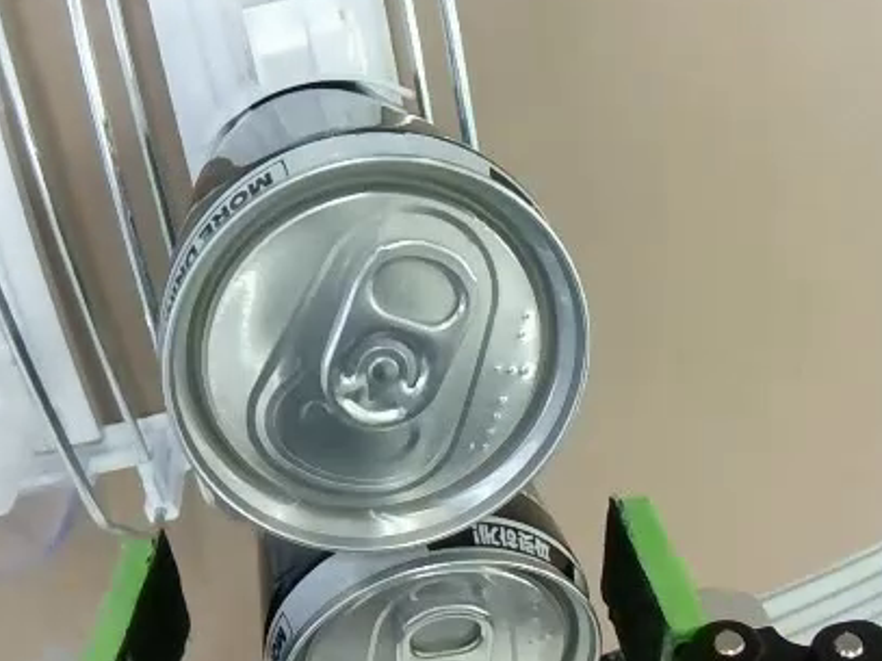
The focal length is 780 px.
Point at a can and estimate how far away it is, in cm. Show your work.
Pixel: (378, 306)
Endpoints: (230, 506), (486, 159)
Size in pixels = √((486 − 230)² + (506 − 159)²) = 431 px
Real size ≈ 5.5 cm
Depth = focal length × real size / size in pixels = 780 × 5.5 / 431 = 10.0 cm
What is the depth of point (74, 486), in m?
0.253
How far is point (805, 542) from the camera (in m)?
0.330
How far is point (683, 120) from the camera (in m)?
0.245
